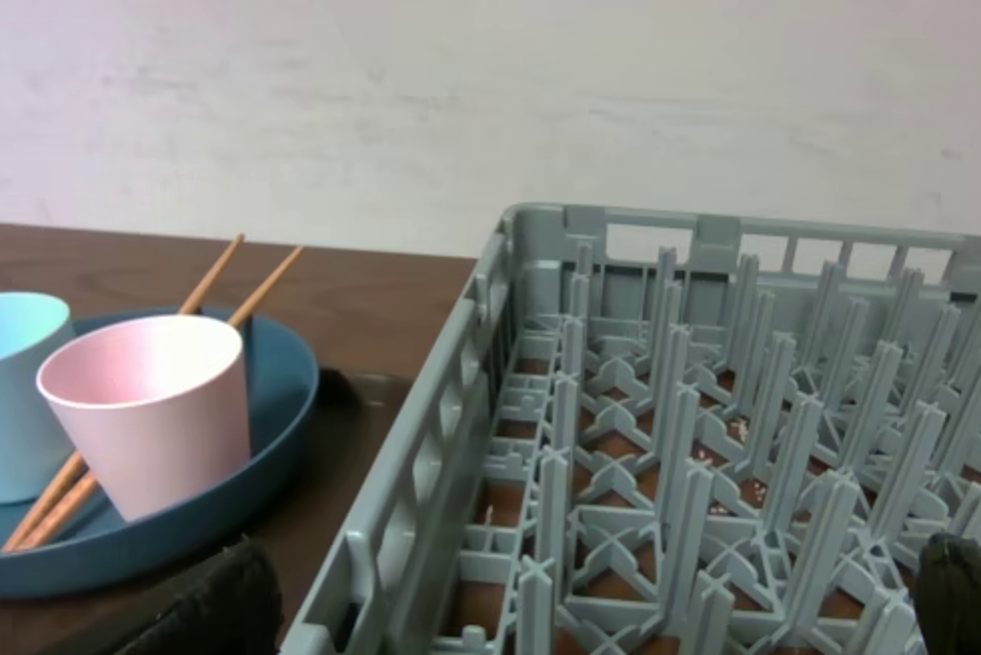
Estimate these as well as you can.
As the camera sees it, how much left or right, up or down, and forward or back does the dark blue plate at pixel x=105, y=549 need to travel to get to the light blue cup at pixel x=9, y=327? I need it in centimetres. Use signs: + is right and up and forward. [-9.5, 8.9, 6.5]
Is the gripper located right or left of the pale pink cup at pixel x=141, y=383 in the camera view? right
Which direction in the image, down or up, should the pale pink cup at pixel x=141, y=383 be moved toward the dark blue plate at pixel x=105, y=549? down
